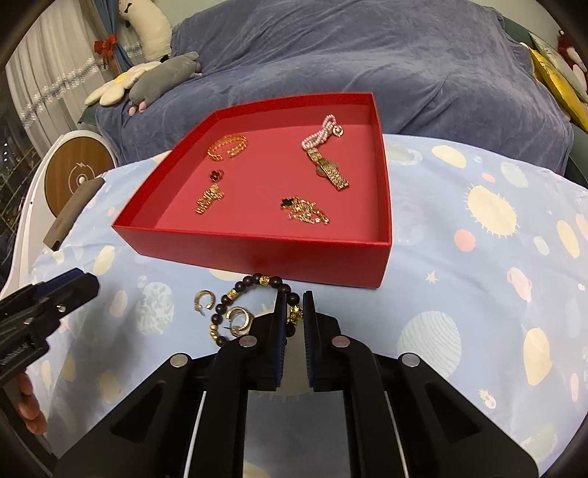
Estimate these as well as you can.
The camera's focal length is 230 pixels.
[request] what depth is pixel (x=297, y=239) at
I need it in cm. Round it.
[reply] I'd say 12 centimetres.
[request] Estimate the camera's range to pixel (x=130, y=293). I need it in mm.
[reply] Its depth is about 176 millimetres.
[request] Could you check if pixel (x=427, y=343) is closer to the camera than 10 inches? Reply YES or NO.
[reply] YES
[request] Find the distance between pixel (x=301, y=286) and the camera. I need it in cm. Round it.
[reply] Depth: 15 centimetres.
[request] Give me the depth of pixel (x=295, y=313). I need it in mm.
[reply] The depth is 139 millimetres.
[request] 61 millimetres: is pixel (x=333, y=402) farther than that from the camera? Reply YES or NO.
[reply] YES
